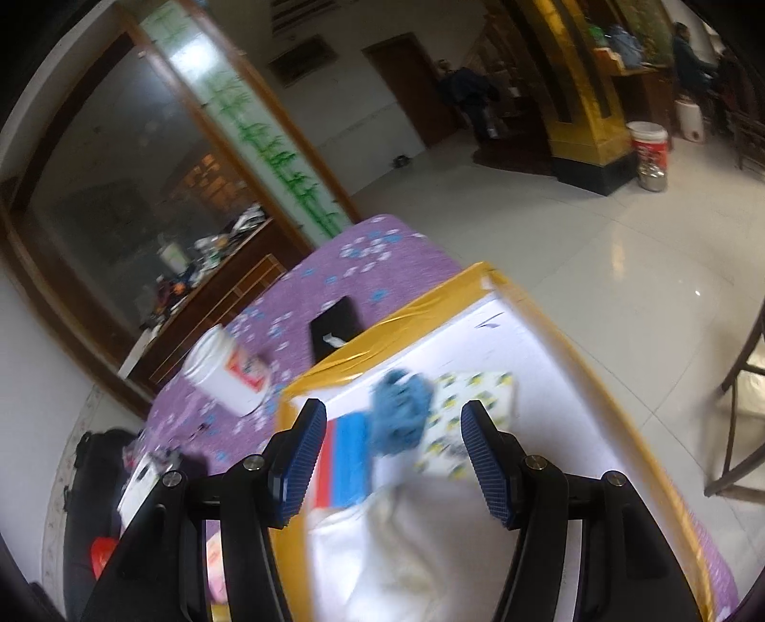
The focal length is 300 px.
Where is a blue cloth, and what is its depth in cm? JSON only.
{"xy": [399, 411], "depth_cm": 18.4}
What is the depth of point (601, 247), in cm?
114.0
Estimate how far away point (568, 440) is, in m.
0.14
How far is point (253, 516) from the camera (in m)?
0.05
